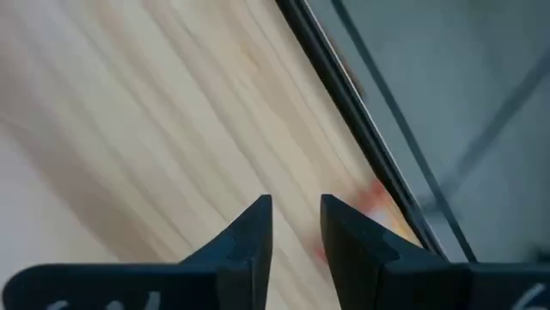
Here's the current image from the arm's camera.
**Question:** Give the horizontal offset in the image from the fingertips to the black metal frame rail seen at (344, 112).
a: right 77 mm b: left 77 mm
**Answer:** a

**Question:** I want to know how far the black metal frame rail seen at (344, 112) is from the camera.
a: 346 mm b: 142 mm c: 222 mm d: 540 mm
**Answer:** a

